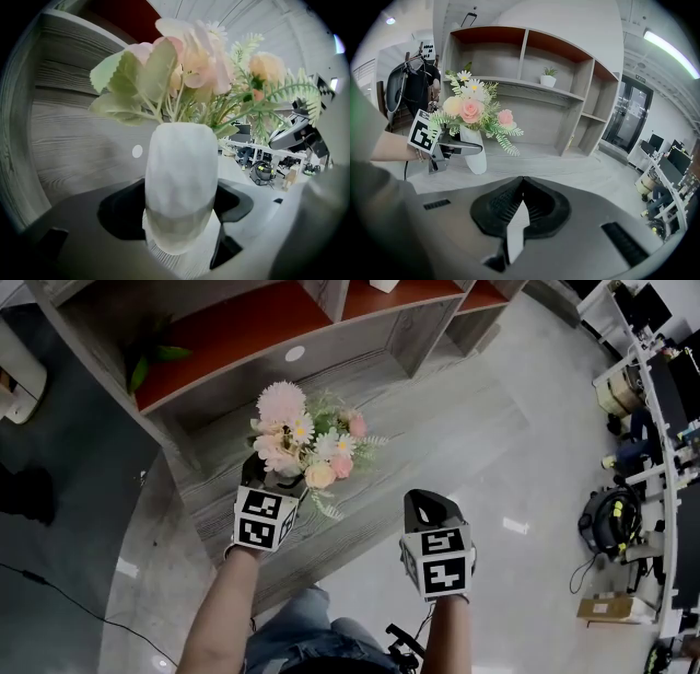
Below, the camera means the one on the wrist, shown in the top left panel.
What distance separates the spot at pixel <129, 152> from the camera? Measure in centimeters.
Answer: 27.2
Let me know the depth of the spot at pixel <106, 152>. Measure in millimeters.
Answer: 198
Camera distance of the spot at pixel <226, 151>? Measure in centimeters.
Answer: 286.7
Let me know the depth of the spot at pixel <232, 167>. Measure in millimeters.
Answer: 487
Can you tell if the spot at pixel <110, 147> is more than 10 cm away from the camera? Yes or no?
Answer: Yes.
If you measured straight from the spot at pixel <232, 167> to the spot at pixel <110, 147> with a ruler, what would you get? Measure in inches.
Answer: 26.2
